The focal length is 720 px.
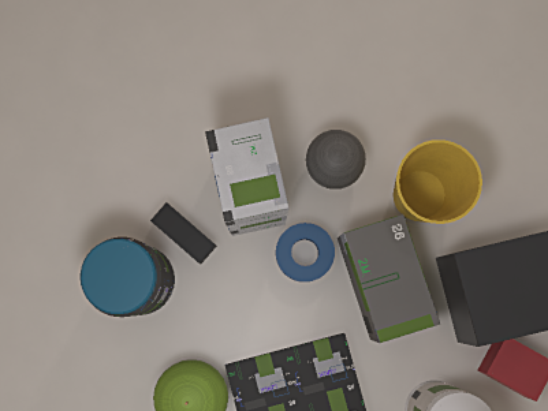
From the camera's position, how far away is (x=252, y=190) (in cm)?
70.2

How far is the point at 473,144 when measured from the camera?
0.87m

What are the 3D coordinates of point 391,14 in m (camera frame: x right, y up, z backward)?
(0.142, 0.231, -0.886)

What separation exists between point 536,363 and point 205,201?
41.7 centimetres

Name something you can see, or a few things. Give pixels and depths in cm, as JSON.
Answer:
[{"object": "box", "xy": [515, 287], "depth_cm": 76.0}, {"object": "ball", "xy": [335, 159], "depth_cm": 79.3}, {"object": "block", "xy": [183, 232], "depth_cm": 82.3}]

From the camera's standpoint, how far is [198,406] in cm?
74.8

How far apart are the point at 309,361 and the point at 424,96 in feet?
1.13

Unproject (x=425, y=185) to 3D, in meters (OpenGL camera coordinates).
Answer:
(0.179, 0.023, -0.855)

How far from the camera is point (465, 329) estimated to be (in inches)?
31.00

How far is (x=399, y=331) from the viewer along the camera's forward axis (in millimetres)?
762

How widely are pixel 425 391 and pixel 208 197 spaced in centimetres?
33.2

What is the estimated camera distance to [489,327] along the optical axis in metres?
0.75

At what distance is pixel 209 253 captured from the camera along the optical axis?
0.84 metres

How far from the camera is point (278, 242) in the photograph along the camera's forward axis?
82.9cm
